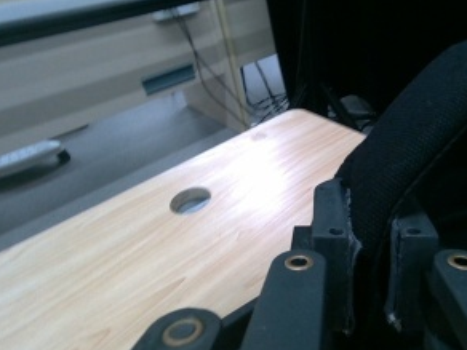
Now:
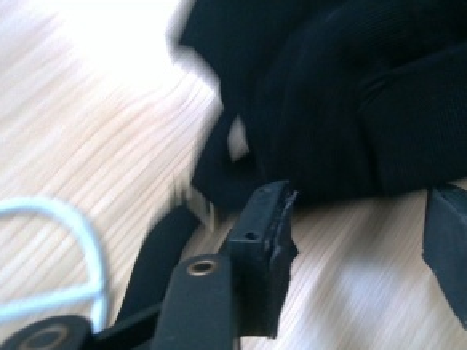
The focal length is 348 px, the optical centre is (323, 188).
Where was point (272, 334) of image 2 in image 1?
on the gripper
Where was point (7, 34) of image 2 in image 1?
[131, 292]
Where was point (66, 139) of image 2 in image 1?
out of view
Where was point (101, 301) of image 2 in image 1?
out of view
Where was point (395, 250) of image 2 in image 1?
out of view
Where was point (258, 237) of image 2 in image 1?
on the gripper
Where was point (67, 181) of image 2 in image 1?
out of view
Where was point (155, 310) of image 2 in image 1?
on the gripper
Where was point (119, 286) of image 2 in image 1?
out of view
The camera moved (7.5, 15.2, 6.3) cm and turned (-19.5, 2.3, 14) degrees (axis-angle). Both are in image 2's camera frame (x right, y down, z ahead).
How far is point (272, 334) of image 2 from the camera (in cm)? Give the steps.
Same point in image 1: it moves with the camera, so can't triangulate
Depth by eye ≈ 7.9 cm
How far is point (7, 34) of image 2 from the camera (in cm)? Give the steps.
Same point in image 1: (131, 292)
Lens distortion: small
Without the rotation = (131, 292) rotated by (19.5, -2.3, -14) degrees = (141, 215)
Shift in y = 215 - 34 = 181 px
Pixels from centre = 215 - 188 = 27 px
Depth = (focal length * move down - pixels from centre * move ahead) / shift = (348 * 15.2 - 27 * 6.3) / 181 = (5289.6 - 170.1) / 181 = 5119.5 / 181 = 28.3 cm
